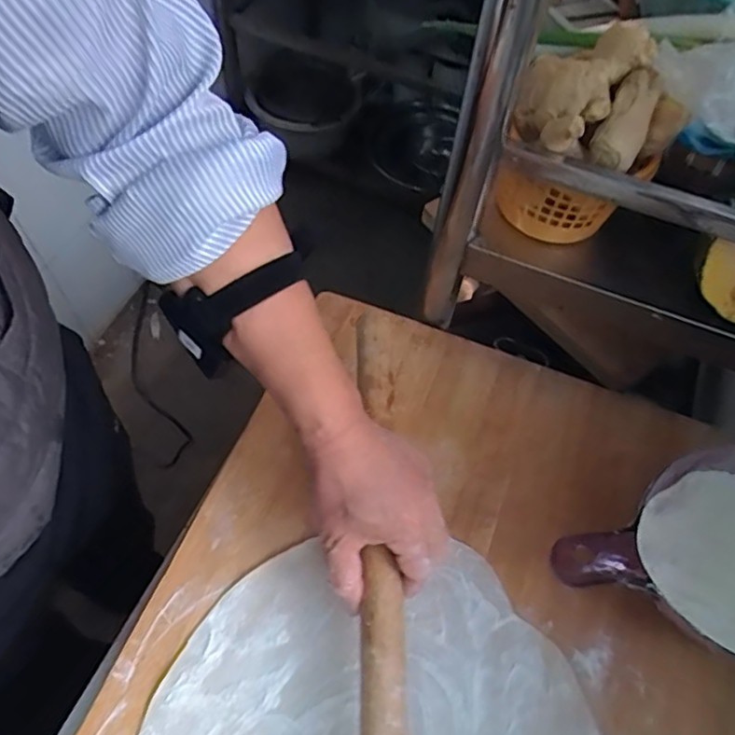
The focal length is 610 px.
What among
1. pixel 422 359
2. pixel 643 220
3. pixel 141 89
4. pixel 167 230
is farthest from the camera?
pixel 422 359

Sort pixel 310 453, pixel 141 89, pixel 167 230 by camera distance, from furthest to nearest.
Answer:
pixel 310 453, pixel 167 230, pixel 141 89

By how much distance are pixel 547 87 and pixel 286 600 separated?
0.425 meters

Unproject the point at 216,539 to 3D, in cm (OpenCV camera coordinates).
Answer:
(-12.1, 13.8, 48.7)

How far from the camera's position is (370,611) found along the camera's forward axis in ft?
1.345

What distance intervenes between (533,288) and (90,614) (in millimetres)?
677

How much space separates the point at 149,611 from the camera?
0.463 m

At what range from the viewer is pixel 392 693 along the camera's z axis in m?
0.382

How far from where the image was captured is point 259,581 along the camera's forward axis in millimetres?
472

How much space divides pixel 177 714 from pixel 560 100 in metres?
0.511

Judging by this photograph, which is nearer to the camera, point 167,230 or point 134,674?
point 167,230

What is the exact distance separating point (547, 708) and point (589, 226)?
36.6cm

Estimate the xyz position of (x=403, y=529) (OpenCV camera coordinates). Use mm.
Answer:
(24, 107, 398)

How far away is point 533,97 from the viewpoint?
432 mm

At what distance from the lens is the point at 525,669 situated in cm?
45.0

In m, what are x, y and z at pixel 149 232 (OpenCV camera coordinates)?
(-0.131, -0.081, 0.366)

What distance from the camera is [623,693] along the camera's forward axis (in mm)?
449

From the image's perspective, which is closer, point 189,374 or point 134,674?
point 134,674

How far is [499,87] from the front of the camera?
0.400m

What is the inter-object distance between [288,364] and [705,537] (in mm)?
356

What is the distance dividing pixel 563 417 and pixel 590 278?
13.6cm

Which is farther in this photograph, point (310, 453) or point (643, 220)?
point (643, 220)

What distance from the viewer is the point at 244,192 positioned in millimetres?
370
